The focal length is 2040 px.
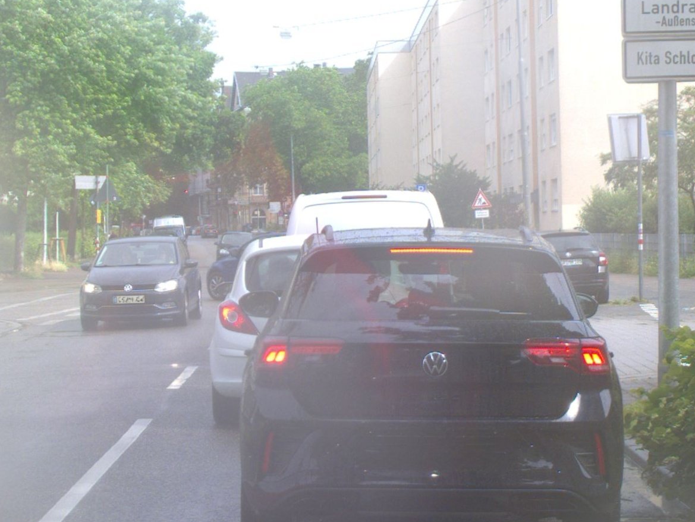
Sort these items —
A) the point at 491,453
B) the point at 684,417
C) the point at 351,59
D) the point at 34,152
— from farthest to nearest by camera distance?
the point at 34,152 → the point at 351,59 → the point at 684,417 → the point at 491,453

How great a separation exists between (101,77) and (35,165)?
350cm

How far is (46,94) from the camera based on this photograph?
215ft

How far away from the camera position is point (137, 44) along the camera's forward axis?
6569 cm

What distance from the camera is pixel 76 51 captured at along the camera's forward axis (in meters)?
66.1

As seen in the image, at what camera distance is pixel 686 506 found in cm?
1078

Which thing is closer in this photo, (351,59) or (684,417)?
(684,417)

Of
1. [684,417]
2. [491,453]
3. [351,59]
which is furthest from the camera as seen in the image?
[351,59]

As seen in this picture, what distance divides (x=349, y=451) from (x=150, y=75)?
60.4 metres

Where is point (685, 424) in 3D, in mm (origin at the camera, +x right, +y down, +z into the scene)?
(1837, 882, 11089)

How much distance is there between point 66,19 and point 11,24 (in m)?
1.74

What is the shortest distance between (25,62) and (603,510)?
57658mm

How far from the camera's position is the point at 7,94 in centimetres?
6597

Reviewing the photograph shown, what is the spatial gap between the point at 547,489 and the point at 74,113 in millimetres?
57147

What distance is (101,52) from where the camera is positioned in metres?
64.8

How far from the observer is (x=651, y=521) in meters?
8.97

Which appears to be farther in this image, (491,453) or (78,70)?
(78,70)

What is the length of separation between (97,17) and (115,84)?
223cm

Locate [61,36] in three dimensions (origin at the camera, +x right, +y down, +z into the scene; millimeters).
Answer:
(-9278, -7217, 66015)

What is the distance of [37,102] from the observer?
65.0 meters

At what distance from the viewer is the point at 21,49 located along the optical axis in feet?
214

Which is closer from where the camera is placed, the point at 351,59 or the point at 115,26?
the point at 351,59

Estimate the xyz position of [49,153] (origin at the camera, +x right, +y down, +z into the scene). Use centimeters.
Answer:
(-947, -338, 6461)
